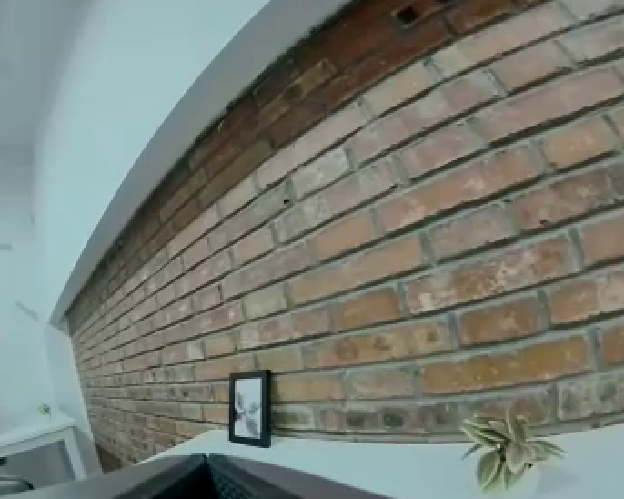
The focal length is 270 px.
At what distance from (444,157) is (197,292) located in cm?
57.4

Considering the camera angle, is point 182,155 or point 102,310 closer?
point 182,155

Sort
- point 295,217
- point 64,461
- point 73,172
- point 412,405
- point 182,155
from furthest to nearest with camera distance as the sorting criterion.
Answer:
point 64,461
point 73,172
point 182,155
point 295,217
point 412,405

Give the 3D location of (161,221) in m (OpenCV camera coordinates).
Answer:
(-0.433, -0.103, 0.744)

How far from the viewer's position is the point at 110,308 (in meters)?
0.954

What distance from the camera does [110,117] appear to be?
0.672 m

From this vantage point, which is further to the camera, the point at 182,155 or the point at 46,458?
the point at 46,458

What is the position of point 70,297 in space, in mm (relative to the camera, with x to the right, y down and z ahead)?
(-1296, 197, 1103)

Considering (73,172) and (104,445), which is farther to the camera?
(104,445)

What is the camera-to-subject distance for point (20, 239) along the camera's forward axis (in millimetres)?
1420

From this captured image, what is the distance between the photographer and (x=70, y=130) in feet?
3.088

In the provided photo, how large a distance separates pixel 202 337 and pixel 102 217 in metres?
0.493

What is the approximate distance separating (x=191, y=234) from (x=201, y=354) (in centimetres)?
31.5

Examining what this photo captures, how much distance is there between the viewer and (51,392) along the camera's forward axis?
116.1 centimetres

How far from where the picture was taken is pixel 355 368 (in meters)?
0.431

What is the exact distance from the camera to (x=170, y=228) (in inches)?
28.14

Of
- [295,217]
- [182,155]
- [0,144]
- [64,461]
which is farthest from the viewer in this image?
[0,144]

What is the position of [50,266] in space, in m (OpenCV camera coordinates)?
(-1.492, 0.007, 1.142)

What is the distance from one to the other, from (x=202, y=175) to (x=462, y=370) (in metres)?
0.650

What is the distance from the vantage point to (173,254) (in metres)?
0.703

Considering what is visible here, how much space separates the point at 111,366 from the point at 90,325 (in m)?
0.366

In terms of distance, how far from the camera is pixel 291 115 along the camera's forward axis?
530 millimetres

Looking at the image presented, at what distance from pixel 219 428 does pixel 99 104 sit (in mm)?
1097
